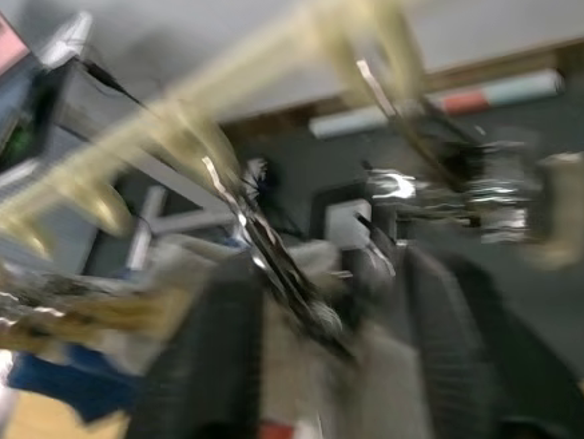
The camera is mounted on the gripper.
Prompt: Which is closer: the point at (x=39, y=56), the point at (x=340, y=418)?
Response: the point at (x=340, y=418)

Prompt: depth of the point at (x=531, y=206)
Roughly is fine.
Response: about 4 inches

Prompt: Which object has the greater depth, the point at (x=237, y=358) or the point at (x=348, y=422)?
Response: the point at (x=348, y=422)

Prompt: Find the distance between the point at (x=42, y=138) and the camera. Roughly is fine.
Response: about 38 inches

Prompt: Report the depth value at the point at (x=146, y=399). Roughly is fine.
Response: about 3 inches

